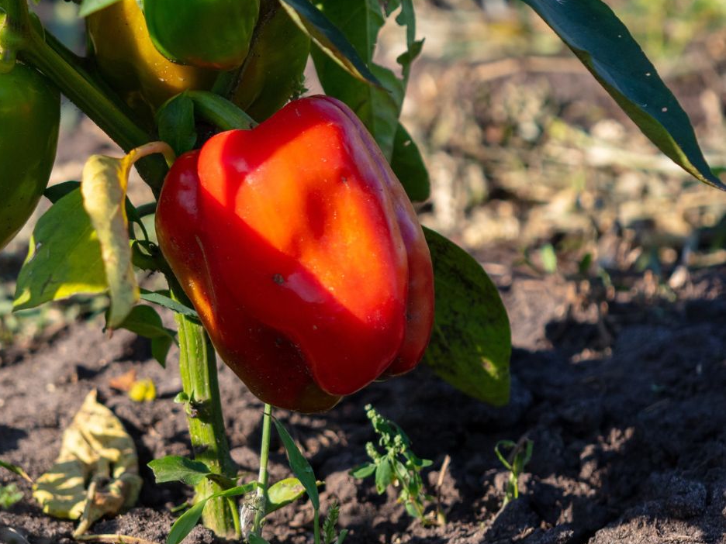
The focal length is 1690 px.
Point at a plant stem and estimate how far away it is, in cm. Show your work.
Pixel: (207, 425)
Endpoints: (187, 318), (225, 535)
Size in the image = √((225 − 187)² + (535 − 318)²) = 220 px
Real size ≈ 7.2 cm
Distance from the camera = focal length × real size ÷ size in the image = 1690 × 7.2 ÷ 220 = 55.3 cm
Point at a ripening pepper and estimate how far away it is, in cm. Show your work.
Pixel: (301, 253)
Endpoints: (240, 132), (361, 387)
Size in the image = √((361 − 240)² + (387 − 132)²) = 282 px
Real size ≈ 8.1 cm
Distance from the camera = focal length × real size ÷ size in the image = 1690 × 8.1 ÷ 282 = 48.5 cm
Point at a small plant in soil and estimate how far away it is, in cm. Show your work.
Pixel: (397, 468)
Endpoints: (365, 407), (430, 525)
Size in the image = √((430 − 365)² + (525 − 407)²) = 135 px
Real size ≈ 4.4 cm
Distance from the camera = focal length × real size ÷ size in the image = 1690 × 4.4 ÷ 135 = 55.1 cm
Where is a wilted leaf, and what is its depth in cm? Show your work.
Pixel: (91, 469)
Endpoints: (74, 535), (110, 411)
Size in the image = √((110 − 74)² + (535 − 411)²) = 129 px
Real size ≈ 4.6 cm
Distance from the camera = focal length × real size ÷ size in the image = 1690 × 4.6 ÷ 129 = 60.3 cm
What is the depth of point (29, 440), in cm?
64.2
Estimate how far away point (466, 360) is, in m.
0.587
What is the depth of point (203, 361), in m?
0.542
